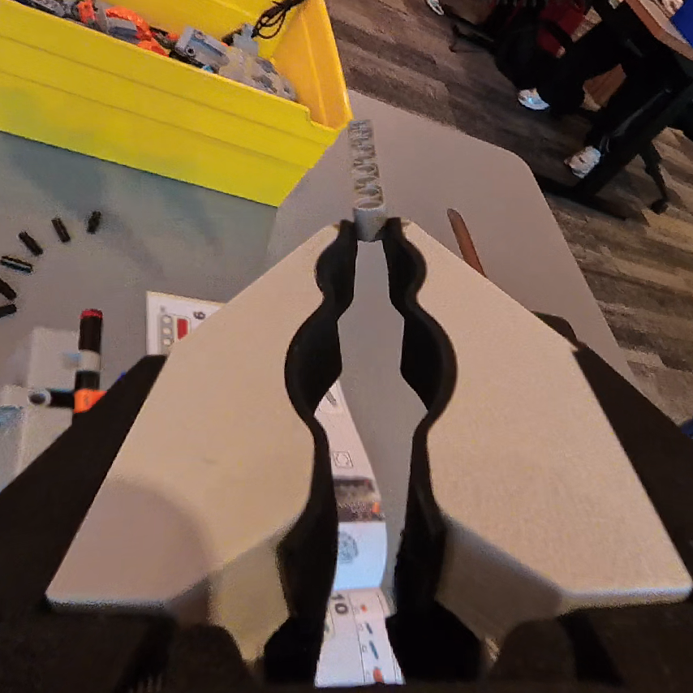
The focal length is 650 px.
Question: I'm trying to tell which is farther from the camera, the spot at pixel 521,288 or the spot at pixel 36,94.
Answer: The spot at pixel 521,288

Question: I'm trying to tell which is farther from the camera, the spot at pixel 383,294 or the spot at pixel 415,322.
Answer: The spot at pixel 383,294

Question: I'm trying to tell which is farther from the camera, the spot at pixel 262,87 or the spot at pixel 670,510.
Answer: The spot at pixel 262,87

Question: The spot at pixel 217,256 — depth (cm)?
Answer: Approximately 45.6 cm

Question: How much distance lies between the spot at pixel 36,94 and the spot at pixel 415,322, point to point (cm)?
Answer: Approximately 38.5 cm

